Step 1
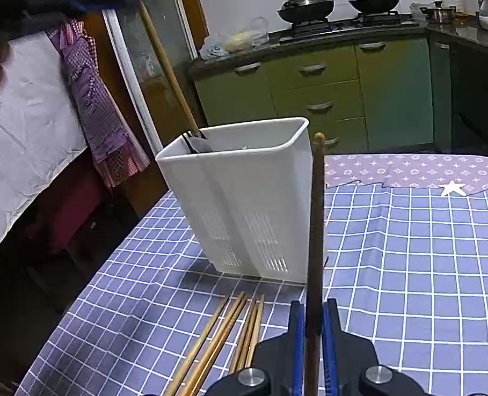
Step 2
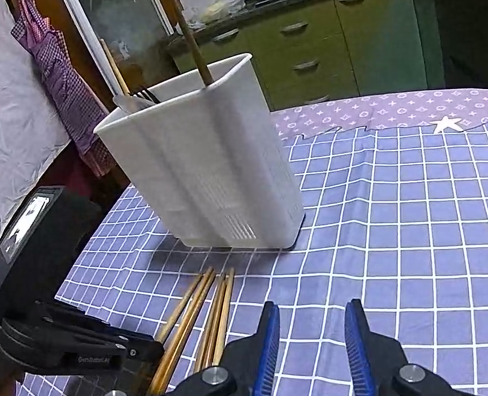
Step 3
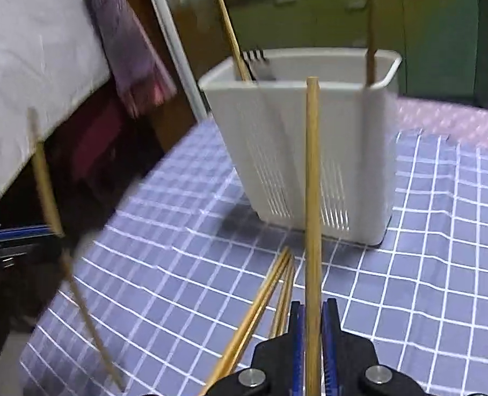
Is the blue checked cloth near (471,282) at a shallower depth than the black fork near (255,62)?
yes
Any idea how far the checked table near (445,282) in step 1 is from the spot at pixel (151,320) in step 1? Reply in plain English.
Around 0.32 m.
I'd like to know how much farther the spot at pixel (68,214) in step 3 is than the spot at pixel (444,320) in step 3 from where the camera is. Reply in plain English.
Roughly 1.37 m farther from the camera.
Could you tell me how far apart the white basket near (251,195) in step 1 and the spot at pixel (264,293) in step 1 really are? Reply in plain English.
Roughly 0.12 m in a straight line.
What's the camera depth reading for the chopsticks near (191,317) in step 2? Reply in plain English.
That's 0.27 m.
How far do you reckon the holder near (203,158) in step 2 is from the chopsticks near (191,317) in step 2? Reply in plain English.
Somewhere around 0.13 m.
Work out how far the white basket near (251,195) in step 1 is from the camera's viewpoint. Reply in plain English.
I'd say 0.28 m.
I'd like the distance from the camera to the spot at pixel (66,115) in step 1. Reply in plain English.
Close to 1.23 m.
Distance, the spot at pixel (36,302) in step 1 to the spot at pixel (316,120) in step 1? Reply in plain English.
Somewhere around 1.88 m.
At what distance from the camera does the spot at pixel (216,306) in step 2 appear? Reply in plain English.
It's about 0.27 m away.
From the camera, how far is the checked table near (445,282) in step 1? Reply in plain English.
Somewhere near 0.27 m.
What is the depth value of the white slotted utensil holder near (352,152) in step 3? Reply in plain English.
About 0.21 m.
